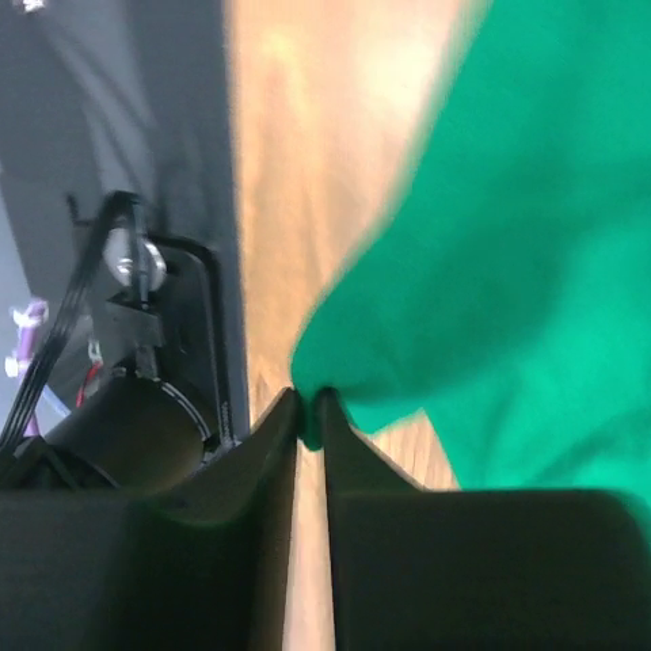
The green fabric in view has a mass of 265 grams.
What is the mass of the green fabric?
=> The mass of the green fabric is 265 grams.
Teleop check — nudging the hand 9 cm forward, would it still be short of the t-shirt at (x=570, y=244)?
=> Nope.
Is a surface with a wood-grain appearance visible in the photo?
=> Yes, a surface with a wood-grain appearance is visible.
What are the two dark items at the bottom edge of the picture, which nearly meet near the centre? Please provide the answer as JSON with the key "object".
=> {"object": "gripper fingers"}
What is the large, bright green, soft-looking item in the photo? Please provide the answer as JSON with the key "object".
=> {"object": "cloth"}
Looking at the image, is the t-shirt at (x=570, y=244) situated on the gripper's left or right? Answer in a sentence.
=> It's right for the t-shirt at (x=570, y=244).
